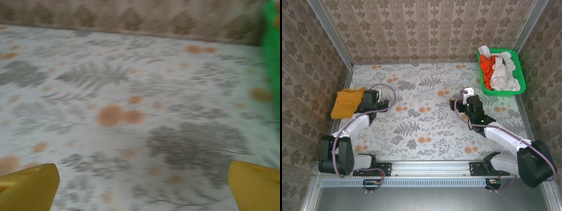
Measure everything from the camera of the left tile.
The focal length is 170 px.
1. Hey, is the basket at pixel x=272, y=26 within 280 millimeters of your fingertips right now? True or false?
false
